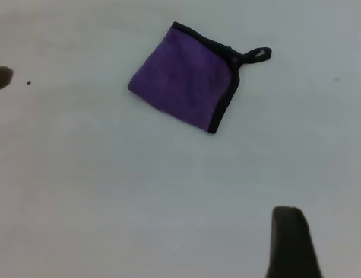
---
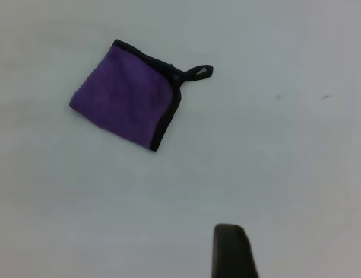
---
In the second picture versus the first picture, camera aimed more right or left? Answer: right
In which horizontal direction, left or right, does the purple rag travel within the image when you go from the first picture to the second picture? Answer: left
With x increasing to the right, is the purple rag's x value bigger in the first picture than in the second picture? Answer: yes
